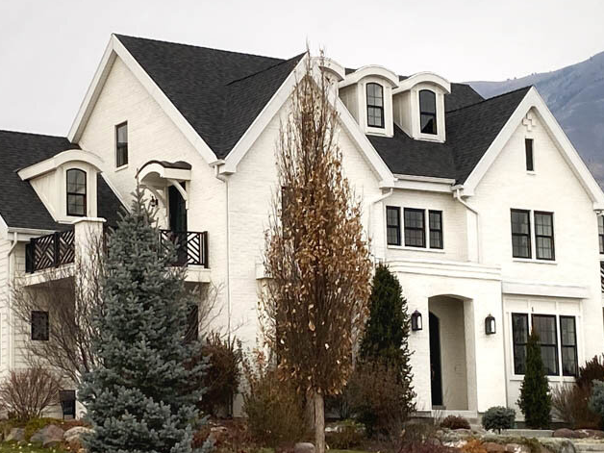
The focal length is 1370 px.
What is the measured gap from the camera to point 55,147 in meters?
41.7

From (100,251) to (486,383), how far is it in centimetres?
1372

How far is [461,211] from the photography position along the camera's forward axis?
41629mm

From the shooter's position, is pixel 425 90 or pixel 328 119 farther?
pixel 425 90

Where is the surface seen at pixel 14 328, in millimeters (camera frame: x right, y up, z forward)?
(-7566, -2687, 35779)

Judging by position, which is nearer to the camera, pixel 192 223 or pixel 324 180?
pixel 324 180

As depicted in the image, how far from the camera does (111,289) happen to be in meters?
24.5

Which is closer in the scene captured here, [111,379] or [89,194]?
[111,379]

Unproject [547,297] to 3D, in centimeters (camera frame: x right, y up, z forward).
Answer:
(748, -218, 4230)

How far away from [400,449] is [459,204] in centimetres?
1738

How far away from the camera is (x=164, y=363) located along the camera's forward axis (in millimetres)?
24037

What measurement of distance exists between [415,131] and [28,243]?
43.6 feet

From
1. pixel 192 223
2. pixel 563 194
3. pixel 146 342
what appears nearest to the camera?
pixel 146 342

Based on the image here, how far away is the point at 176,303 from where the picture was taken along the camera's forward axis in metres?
24.7

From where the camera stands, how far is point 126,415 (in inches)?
921

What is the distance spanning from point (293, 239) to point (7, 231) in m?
12.8

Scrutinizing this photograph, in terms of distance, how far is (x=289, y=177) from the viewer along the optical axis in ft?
86.2

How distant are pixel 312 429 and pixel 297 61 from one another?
13.1 metres

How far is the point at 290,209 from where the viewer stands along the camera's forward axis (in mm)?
26101

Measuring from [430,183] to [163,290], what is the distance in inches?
687

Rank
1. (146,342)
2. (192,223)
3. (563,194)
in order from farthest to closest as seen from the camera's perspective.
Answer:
(563,194)
(192,223)
(146,342)

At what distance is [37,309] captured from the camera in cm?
3570

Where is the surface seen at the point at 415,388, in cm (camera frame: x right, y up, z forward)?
(313, -445, 3795)
